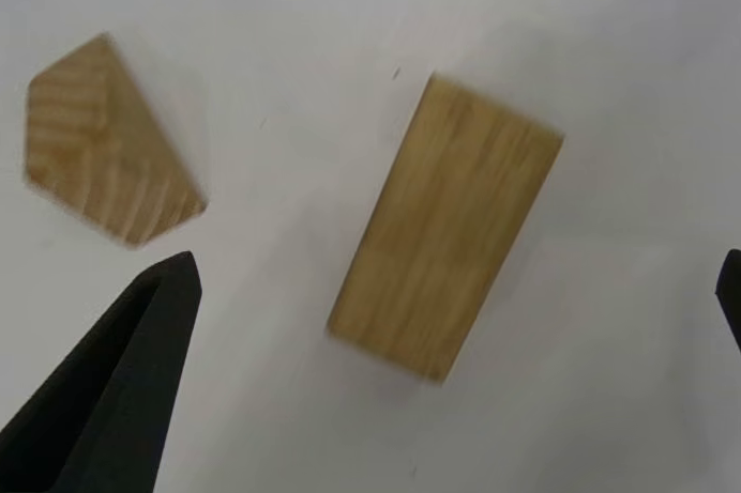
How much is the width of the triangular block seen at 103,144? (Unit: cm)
3.1
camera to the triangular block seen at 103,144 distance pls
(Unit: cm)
15.1
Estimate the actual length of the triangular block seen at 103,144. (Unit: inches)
1.8
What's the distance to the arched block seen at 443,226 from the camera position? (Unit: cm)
14.1
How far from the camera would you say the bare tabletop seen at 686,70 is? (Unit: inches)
6.1
